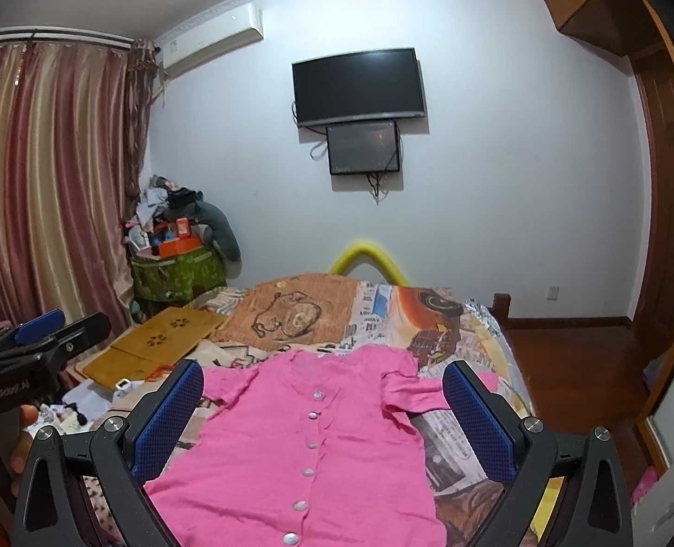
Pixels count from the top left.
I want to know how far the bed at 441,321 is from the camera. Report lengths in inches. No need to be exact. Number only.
30
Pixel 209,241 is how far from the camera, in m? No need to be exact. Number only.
1.77
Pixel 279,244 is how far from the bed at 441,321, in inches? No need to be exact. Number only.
52
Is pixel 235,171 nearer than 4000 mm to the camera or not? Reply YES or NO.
YES
